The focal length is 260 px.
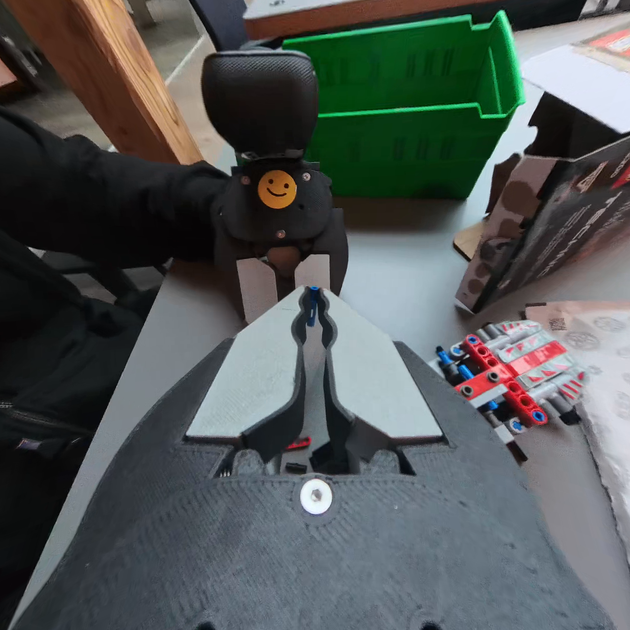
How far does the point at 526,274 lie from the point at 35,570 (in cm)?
44.4

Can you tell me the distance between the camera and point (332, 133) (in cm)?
27.4

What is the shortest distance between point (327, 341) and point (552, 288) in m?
0.258

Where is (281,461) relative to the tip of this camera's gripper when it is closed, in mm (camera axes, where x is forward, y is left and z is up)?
(54, 26, -129)

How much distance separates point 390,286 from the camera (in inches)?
10.78

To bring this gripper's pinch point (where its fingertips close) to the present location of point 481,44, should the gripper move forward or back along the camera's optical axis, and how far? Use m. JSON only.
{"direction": "forward", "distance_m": 0.177}

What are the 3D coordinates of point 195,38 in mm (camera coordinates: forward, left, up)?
(3227, 1456, 3379)

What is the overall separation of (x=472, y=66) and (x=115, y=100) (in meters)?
0.881

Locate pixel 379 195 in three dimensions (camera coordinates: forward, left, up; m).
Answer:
(0.336, -0.083, 0.153)

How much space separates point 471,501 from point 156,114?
108.4 centimetres

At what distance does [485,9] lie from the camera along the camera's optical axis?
1.643 feet

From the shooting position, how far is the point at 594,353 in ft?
0.660

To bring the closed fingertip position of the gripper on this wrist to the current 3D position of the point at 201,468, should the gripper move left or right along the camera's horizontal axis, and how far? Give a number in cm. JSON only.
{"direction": "left", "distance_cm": 2.4}

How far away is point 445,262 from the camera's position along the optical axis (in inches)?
10.93

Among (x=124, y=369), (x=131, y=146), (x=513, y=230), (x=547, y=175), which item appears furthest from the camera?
(x=131, y=146)

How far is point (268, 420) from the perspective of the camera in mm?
67

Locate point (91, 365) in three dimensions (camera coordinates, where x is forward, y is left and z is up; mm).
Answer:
(291, 246, -55)

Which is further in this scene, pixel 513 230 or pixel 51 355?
pixel 51 355

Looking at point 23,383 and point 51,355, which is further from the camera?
point 51,355

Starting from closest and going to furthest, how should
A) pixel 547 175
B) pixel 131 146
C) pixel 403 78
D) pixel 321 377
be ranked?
1. pixel 547 175
2. pixel 321 377
3. pixel 403 78
4. pixel 131 146

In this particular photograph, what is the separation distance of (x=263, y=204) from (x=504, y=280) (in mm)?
192

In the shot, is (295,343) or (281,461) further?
(281,461)

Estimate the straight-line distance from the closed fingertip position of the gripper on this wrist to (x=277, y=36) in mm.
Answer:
698

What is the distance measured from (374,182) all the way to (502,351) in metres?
0.250

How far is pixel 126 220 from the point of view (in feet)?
0.925

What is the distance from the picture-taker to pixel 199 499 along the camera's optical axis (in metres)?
0.049

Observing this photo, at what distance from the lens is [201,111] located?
2256mm
